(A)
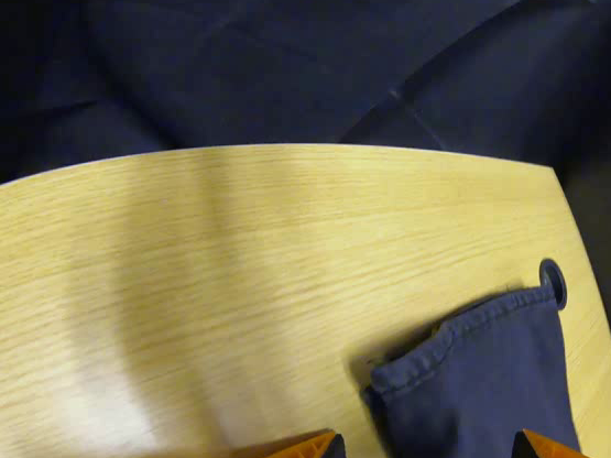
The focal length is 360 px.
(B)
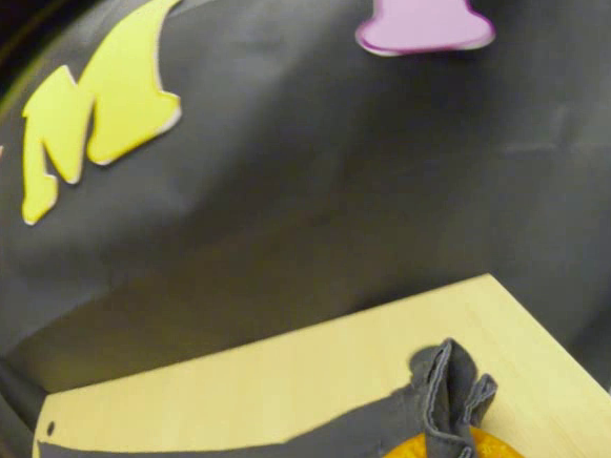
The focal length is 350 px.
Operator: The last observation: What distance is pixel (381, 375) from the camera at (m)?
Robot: 0.34 m.
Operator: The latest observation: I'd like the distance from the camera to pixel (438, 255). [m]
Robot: 0.44 m.
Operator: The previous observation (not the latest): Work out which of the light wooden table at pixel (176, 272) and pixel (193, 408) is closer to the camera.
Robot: Pixel (193, 408).
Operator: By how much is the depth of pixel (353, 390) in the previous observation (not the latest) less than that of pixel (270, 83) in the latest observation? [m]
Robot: 0.22 m.
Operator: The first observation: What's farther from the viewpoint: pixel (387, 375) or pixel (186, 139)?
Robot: Pixel (186, 139).
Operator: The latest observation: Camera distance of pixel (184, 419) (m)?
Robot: 0.38 m.
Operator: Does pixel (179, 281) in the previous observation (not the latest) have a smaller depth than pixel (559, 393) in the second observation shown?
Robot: Yes.
